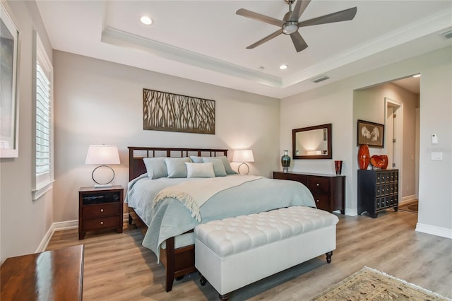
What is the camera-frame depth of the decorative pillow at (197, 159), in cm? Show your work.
Edge pixels: (189, 158), (202, 158)
Actual size across the view ≈ 23.9 cm
Apparent size = 202 - 189 = 13 px
Focal length ≈ 210 px
Distance = focal length * actual size / apparent size = 210 * 23.9 / 13 = 386.1 cm
